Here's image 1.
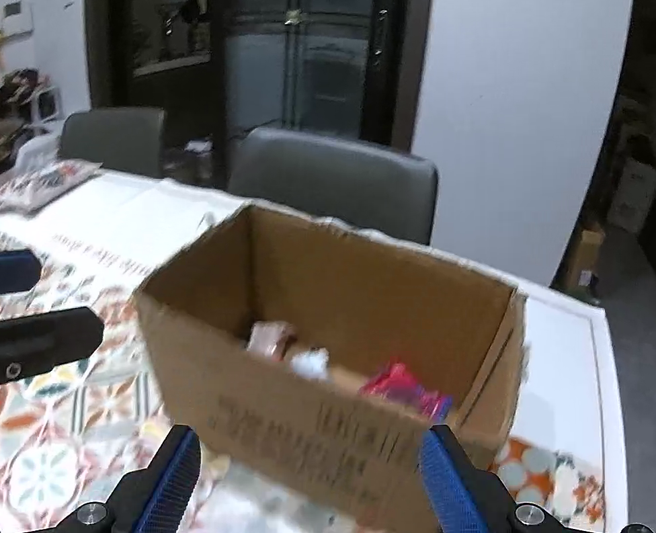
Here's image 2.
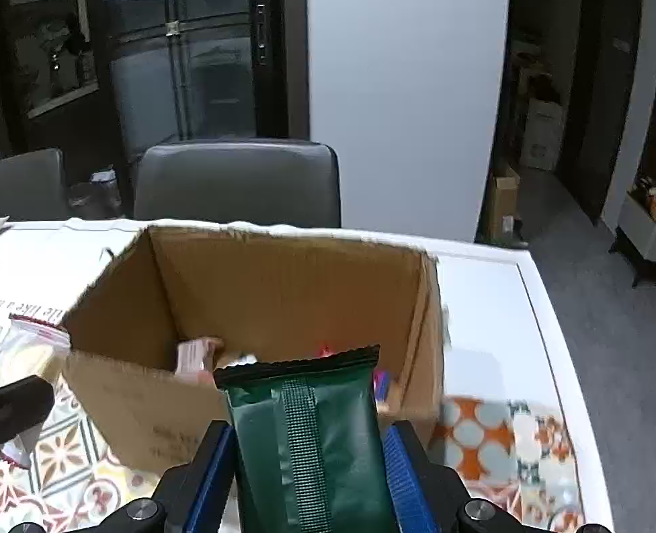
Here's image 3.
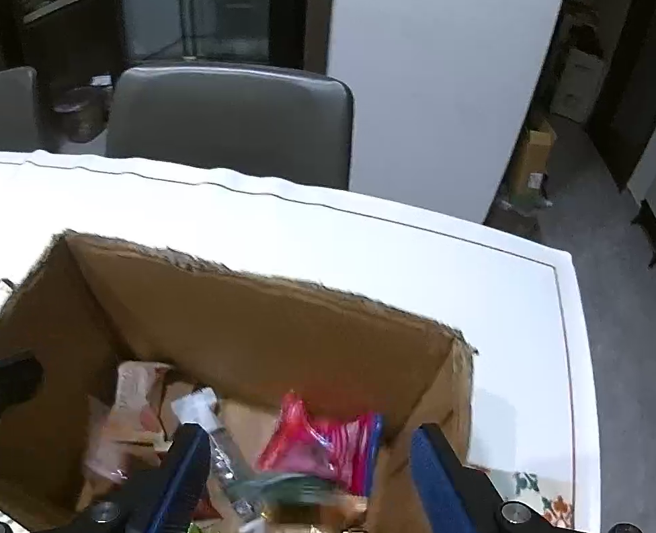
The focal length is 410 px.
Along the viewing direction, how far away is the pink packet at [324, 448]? 24.5 centimeters
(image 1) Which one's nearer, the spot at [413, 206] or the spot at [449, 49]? The spot at [413, 206]
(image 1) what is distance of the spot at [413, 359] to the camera 35.6 centimeters
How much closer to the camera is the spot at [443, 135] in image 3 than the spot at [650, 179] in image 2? 53.9 centimeters
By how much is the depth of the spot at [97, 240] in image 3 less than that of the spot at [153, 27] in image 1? 222.0 centimeters
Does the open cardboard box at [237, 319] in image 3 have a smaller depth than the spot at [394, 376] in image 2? Yep
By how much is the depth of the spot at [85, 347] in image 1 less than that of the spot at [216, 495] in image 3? 12.9 centimeters
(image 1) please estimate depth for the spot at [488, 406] 24.5 centimeters
